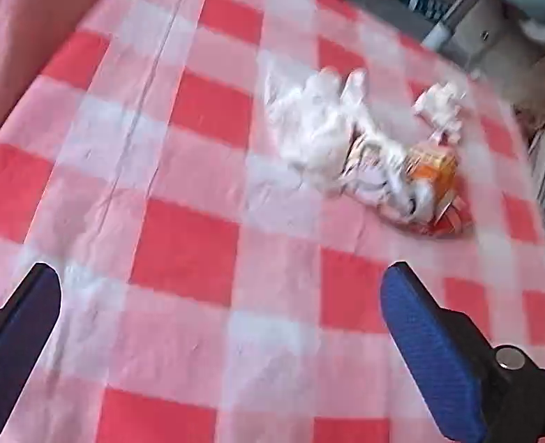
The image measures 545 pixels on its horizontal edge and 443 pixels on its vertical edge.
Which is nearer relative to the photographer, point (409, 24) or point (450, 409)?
point (450, 409)

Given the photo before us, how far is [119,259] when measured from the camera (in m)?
0.209

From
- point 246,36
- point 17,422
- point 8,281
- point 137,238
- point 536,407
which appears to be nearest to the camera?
point 536,407

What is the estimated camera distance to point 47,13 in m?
0.234

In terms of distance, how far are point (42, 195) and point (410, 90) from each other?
0.359 metres

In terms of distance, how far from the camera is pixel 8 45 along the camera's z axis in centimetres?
20.7

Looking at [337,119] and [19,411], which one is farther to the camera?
[337,119]

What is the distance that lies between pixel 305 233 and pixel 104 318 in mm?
135

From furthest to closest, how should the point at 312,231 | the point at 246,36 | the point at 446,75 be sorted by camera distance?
the point at 446,75, the point at 246,36, the point at 312,231

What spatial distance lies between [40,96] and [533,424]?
26.9 cm

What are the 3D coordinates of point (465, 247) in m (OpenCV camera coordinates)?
(0.165, 0.027, 0.344)

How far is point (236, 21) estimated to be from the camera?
33.6 cm

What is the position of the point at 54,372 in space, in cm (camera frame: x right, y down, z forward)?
(-9.5, 7.2, 16.8)

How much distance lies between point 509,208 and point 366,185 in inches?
8.55

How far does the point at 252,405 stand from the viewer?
0.209m

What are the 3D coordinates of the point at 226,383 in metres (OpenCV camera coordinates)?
(-0.021, 0.083, 0.208)

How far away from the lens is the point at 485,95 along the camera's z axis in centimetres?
49.0

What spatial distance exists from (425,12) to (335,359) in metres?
1.411

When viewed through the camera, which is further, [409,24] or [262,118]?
[409,24]

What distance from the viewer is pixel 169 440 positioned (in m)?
0.181

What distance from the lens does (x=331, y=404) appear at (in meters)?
0.229

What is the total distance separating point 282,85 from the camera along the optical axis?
1.070 feet

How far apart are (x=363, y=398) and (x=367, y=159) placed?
159 mm
